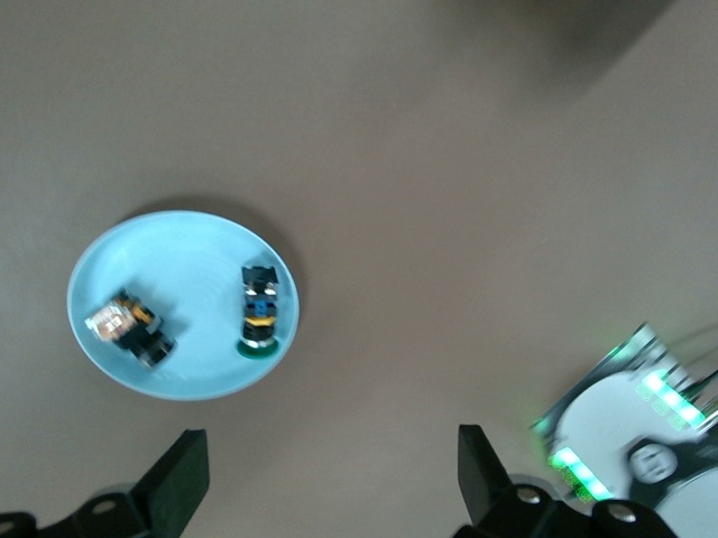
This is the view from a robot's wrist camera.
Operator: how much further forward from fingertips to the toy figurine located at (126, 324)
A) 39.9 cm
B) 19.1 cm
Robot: B
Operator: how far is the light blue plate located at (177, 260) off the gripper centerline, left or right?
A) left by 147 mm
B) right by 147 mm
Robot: A
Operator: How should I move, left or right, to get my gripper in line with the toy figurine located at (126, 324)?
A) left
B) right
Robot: A
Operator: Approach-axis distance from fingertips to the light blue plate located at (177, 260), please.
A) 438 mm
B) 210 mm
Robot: B
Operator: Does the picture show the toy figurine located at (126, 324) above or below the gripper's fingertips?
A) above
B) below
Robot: A
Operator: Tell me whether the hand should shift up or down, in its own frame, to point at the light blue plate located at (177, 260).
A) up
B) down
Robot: A
